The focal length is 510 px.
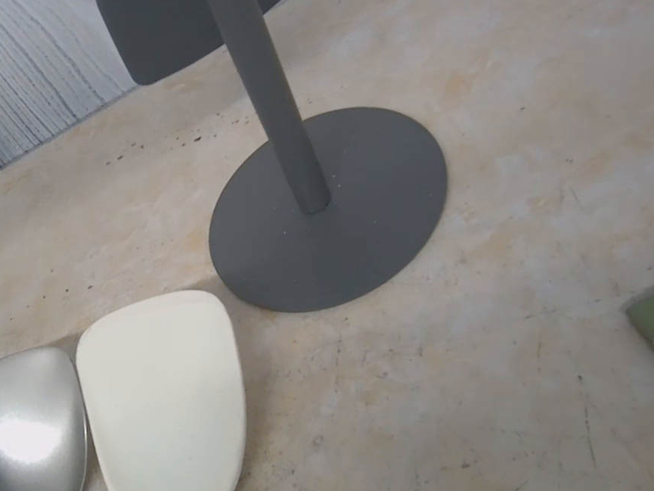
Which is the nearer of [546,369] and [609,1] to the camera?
[546,369]

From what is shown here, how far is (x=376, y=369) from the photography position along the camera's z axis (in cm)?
24.3

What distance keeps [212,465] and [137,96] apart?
1.107 ft

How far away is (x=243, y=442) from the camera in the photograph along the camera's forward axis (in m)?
0.22

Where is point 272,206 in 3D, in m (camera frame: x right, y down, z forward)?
(-0.035, -0.021, 0.313)

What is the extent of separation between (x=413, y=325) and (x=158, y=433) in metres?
0.13

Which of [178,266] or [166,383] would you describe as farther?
[178,266]

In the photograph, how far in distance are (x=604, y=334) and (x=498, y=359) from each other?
3.7 centimetres

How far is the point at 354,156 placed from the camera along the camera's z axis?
31.4 centimetres

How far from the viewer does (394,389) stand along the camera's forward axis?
23.6cm

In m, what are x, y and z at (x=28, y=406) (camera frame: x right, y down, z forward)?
(-0.162, 0.082, 0.241)

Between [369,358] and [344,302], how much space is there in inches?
1.26

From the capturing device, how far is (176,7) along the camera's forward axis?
21.8cm

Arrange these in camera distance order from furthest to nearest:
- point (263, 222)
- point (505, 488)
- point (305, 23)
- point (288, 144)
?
point (305, 23)
point (263, 222)
point (288, 144)
point (505, 488)

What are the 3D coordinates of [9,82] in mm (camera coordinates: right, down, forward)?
(-309, -151, 452)

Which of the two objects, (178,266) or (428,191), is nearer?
(428,191)

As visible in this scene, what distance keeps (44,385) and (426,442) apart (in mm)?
192

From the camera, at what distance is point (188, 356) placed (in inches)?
8.92

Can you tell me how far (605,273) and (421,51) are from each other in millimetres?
175

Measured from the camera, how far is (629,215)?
0.26 meters

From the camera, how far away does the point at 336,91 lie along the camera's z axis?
1.186ft

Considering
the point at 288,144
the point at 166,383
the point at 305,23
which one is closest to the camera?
the point at 166,383

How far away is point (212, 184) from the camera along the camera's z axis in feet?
1.15
